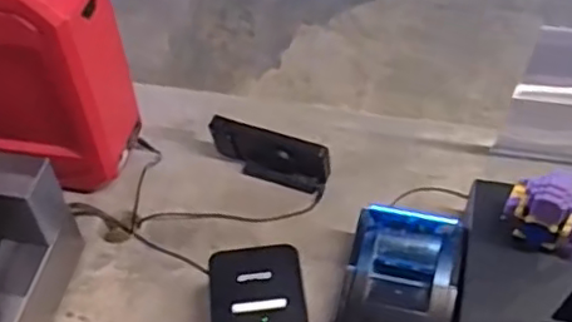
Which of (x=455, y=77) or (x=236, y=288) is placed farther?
(x=455, y=77)

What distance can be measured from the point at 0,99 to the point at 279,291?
518mm

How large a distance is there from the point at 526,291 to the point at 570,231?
0.08 meters

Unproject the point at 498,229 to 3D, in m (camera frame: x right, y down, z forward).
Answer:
(0.244, 0.080, 0.822)

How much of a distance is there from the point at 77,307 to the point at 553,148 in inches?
25.75

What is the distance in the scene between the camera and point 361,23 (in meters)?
2.36

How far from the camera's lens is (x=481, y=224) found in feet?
2.73

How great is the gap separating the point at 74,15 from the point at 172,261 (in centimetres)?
32.9

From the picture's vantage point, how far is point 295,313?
770mm

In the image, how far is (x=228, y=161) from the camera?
1.02 m

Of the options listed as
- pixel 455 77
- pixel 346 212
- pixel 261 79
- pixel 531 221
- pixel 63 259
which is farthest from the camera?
pixel 261 79

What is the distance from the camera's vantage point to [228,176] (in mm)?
1053

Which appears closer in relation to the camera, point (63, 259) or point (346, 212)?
point (63, 259)

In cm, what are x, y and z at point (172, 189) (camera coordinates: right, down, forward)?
(-16.1, 4.2, 101.4)

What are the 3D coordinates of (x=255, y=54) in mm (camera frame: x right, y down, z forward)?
(-100, -344, 2368)

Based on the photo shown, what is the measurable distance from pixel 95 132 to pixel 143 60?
1.43 m

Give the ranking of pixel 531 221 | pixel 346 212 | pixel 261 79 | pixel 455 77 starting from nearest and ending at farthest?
1. pixel 531 221
2. pixel 346 212
3. pixel 455 77
4. pixel 261 79

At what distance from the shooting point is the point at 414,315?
0.79m

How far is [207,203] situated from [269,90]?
1.19 metres

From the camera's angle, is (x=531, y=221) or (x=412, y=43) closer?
(x=531, y=221)

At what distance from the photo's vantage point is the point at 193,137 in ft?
3.54

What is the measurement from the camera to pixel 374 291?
803mm

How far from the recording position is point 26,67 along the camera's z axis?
3.279 feet
